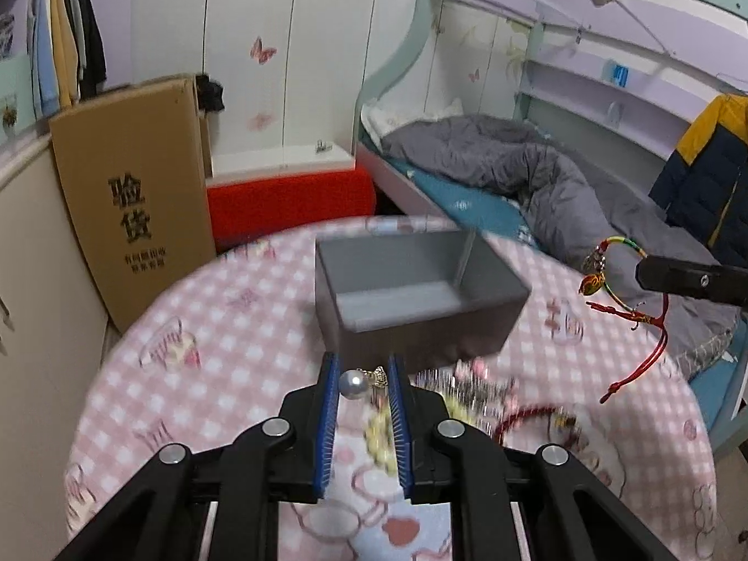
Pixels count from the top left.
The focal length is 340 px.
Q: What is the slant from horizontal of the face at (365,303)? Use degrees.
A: 2 deg
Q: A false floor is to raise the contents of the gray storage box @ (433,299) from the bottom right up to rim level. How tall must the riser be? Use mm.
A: 61 millimeters
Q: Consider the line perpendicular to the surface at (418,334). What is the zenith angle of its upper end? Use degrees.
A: 90 deg
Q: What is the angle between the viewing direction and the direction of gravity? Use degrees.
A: 51 deg
